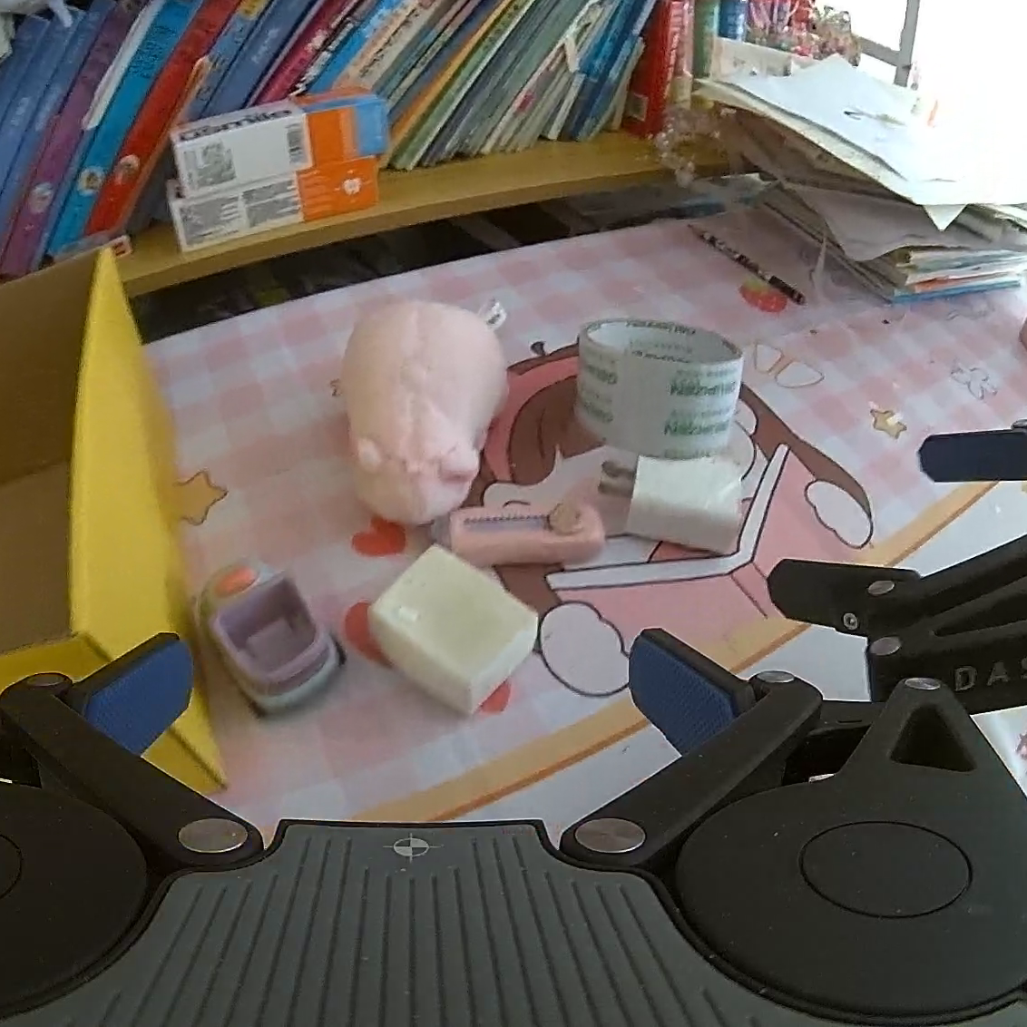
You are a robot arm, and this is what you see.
- If someone assumed the pink plush pig was exactly as large as the lilac toy car, would they overestimate or underestimate the size of the pink plush pig? Format: JSON
- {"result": "underestimate"}
- From the camera's viewpoint, should the lilac toy car be moved left or right to close the sideways gap to the cream block @ (454, 638)? Format: JSON
- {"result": "right"}
- In standard image pixel coordinates, would the check x(the white charger) < x(the pink plush pig) pass? Format: JSON
- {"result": "no"}
- If the white charger rolls and bumps the cream block @ (454, 638), does the cream block @ (454, 638) get pushed left or right as the camera sees it? Format: JSON
- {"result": "left"}
- Would the gripper need to open wider for the pink plush pig than for the lilac toy car? Format: JSON
- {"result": "yes"}
- Which direction should a lid resting on the lilac toy car be shifted in the image to cover the tape roll instead, right or left? Format: JSON
- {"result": "right"}
